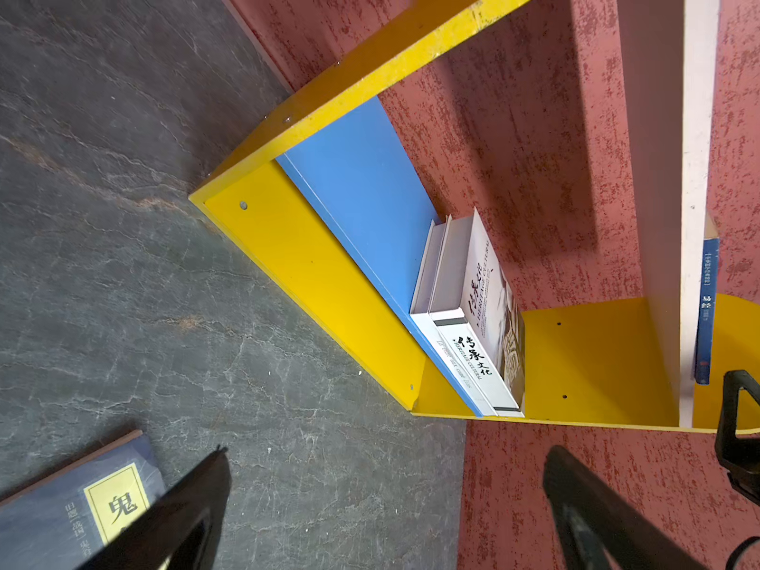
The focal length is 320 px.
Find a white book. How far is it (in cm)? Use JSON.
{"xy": [474, 313], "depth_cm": 38.7}
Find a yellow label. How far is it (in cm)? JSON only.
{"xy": [117, 497], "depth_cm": 23.9}
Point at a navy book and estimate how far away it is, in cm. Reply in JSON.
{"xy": [56, 523], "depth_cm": 21.7}
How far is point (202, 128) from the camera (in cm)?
35.9
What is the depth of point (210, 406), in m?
0.32
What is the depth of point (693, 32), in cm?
15.0
